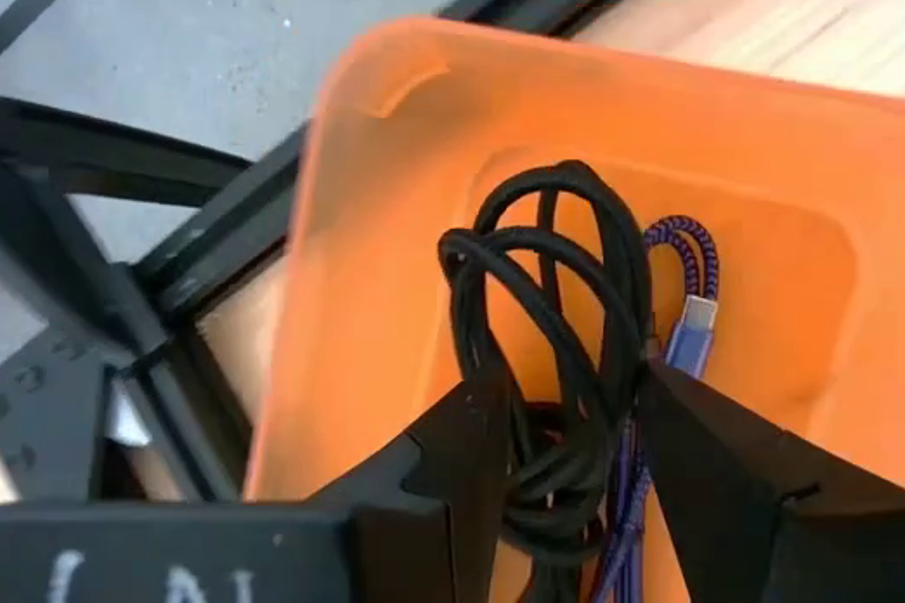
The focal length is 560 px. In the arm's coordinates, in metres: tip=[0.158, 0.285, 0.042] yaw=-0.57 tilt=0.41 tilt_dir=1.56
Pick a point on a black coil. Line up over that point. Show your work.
Black coil: at (555, 473)
Spot straight below the gripper: (581, 387)
Error right in the picture ≈ -0.007 m
Error up in the picture ≈ -0.020 m
Picture right, in the arm's axes = (cos(yaw), sin(yaw)) = (cos(-0.57), sin(-0.57)) = (0.842, -0.540)
Picture up, in the arm's axes = (-sin(yaw), cos(yaw)) = (0.540, 0.842)
Move = error right · picture right + error up · picture up = -0.007 · (0.842, -0.540) + (-0.020) · (0.540, 0.842) = (-0.017, -0.013) m
Goal = tip + move = (0.158, 0.285) + (-0.017, -0.013) = (0.141, 0.272) m
Distance to move = √((-0.017)² + (-0.013)²) = 0.021 m
Lined up before moving (within 0.02 m)? 0.021 ≥ 0.02, so no
